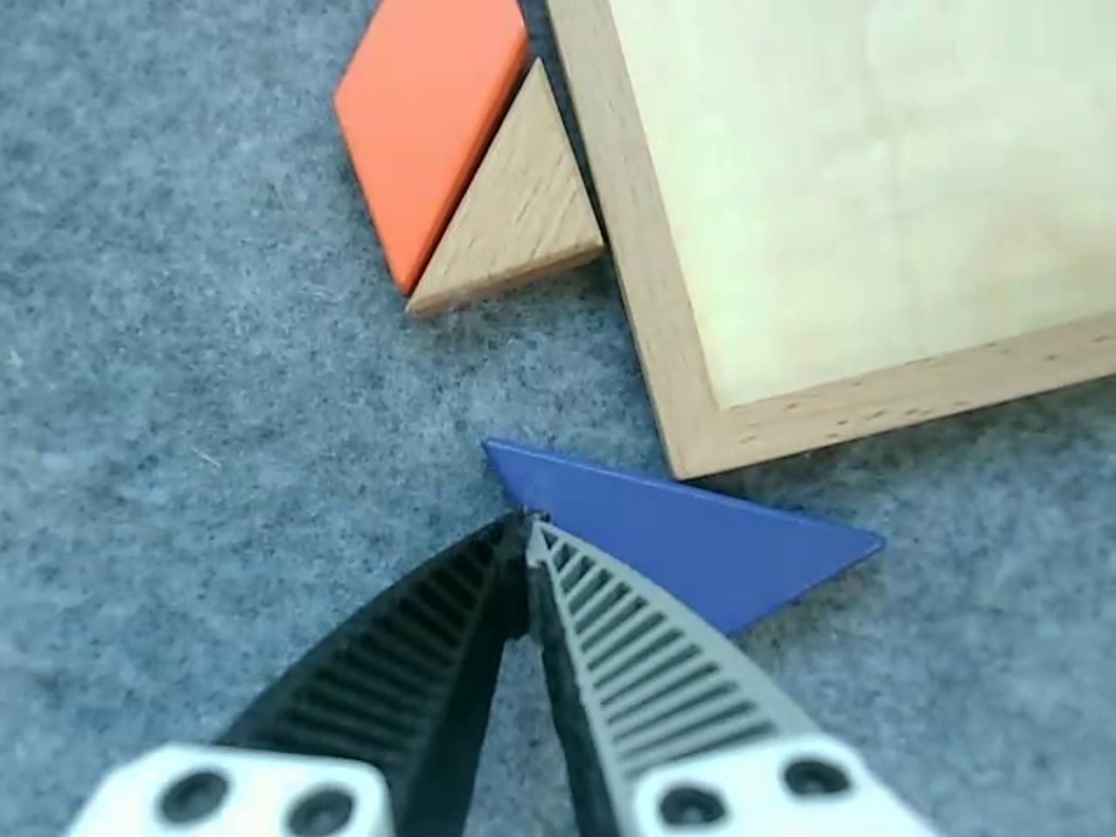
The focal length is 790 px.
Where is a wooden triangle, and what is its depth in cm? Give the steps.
Pixel: (520, 227)
Edges: (469, 185), (599, 253)
Size in pixels = sqrt((599 - 469)^2 + (253 - 185)^2) = 147 px
Actual size ≈ 2.4 cm
Distance = focal length * actual size / size in pixels = 790 * 2.4 / 147 = 12.9 cm
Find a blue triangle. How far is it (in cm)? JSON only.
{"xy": [734, 558], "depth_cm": 12.0}
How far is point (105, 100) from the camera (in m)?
0.14
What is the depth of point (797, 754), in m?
0.08
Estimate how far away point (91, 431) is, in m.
0.14
